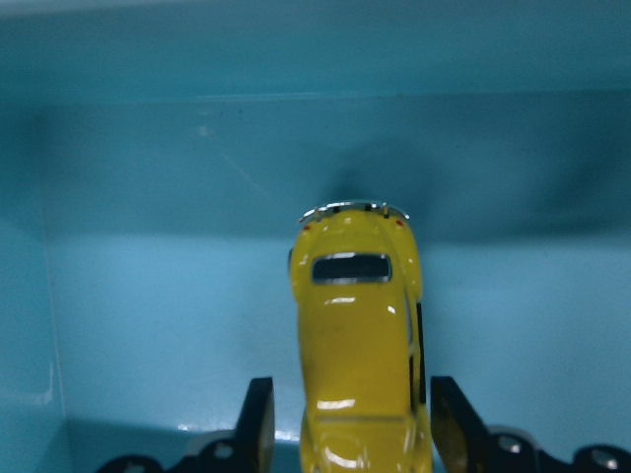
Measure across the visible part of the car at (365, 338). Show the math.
Real size ≈ 4.2 cm
Edge pixels: (299, 342), (421, 335)
Apparent size = sqrt((421 - 299)^2 + (342 - 335)^2) = 122 px
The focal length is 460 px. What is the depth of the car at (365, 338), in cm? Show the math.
Distance = focal length * real size / apparent size = 460 * 4.2 / 122 = 15.8 cm
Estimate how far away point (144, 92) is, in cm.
18.4
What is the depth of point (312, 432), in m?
0.15
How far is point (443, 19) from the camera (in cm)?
9.9
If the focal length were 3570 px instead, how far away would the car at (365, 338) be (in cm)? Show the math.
Distance = focal length * real size / apparent size = 3570 * 4.2 / 122 = 122.9 cm
